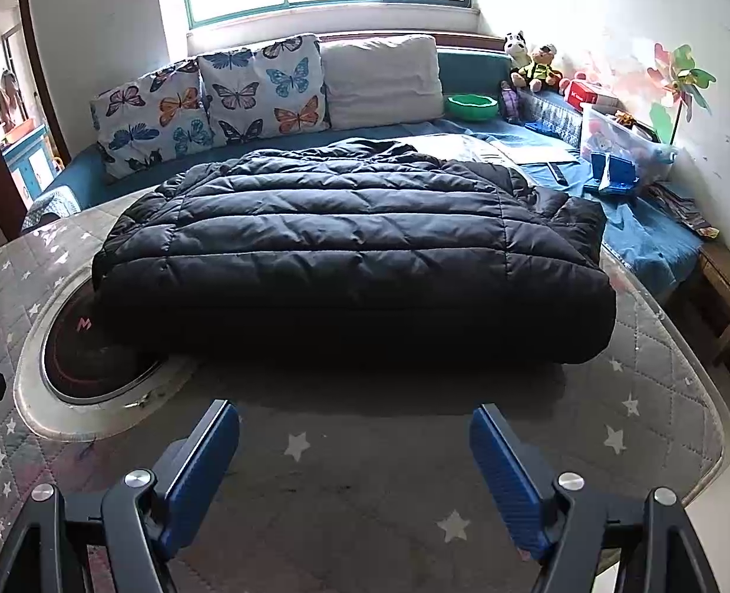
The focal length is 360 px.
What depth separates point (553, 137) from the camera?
5.487 feet

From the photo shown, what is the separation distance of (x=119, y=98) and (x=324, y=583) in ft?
7.253

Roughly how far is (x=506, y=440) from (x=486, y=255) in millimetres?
190

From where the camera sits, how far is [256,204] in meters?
0.318

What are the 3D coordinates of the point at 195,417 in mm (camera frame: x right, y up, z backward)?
(-150, -106, -280)

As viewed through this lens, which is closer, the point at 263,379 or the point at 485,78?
the point at 263,379

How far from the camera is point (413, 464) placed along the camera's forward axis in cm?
24.7

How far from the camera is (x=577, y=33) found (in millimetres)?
1396

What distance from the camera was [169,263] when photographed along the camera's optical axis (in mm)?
276

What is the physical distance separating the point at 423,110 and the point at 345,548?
203.8cm

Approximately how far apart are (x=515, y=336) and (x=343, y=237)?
0.493 feet

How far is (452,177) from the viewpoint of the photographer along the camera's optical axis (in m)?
0.342

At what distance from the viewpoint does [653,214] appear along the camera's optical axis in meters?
1.105

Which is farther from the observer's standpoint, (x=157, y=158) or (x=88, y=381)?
(x=157, y=158)

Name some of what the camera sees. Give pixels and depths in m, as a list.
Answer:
- quilted table cover (350, 536): 0.210 m
- black puffer jacket (350, 258): 0.264 m

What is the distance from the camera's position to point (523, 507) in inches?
2.73

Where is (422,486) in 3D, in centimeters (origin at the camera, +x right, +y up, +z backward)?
(4.2, -13.8, -23.4)

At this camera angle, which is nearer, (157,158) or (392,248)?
(392,248)
